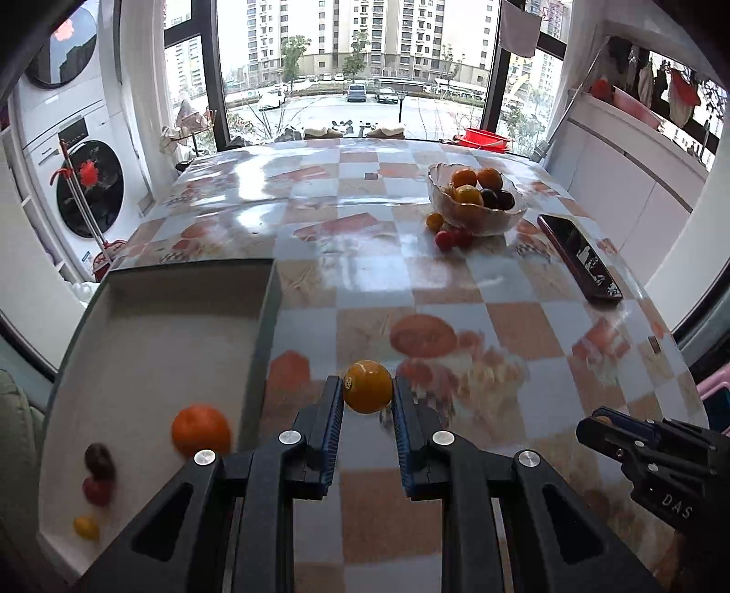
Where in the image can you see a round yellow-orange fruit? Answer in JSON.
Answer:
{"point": [367, 386]}
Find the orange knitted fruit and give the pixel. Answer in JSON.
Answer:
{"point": null}
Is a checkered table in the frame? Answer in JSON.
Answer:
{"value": true}
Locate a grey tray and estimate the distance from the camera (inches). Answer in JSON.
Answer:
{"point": [151, 328], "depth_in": 8}
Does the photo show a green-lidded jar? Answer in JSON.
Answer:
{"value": false}
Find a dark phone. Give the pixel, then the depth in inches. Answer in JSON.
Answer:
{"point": [580, 257], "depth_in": 11}
